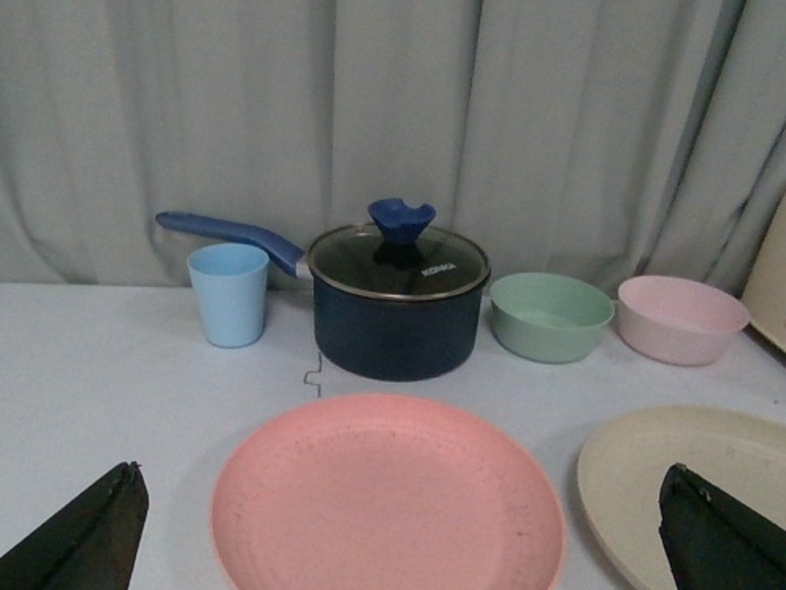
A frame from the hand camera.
From the lens, the pink plate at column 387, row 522 is about 43.2 cm away.
In the gripper frame, the pink plate's up/down displacement from the approach line is 25.7 cm down.
